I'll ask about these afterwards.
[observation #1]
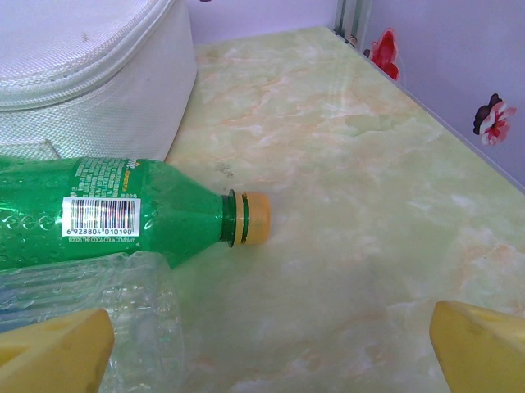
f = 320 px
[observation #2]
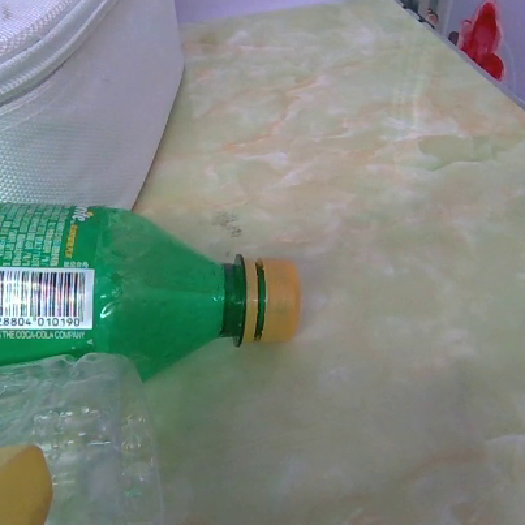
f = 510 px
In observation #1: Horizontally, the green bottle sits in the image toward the left.
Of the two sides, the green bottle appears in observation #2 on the left.
